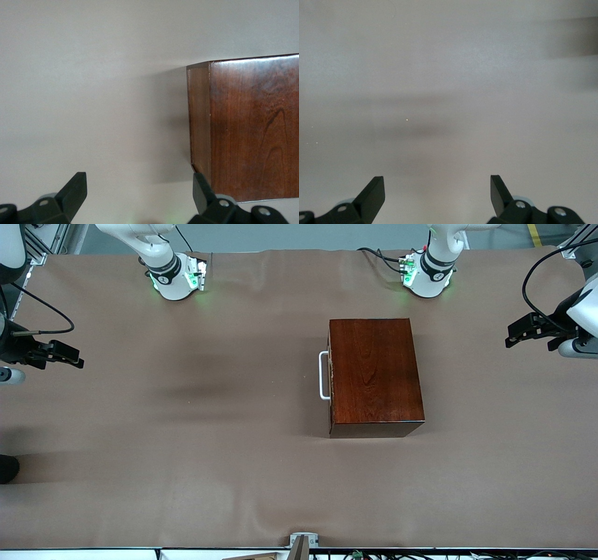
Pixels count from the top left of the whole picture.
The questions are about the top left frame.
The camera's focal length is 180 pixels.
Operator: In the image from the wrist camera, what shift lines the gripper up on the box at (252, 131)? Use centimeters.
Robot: 23.7 cm right, then 0.2 cm up
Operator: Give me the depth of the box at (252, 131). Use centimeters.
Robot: 40.3 cm
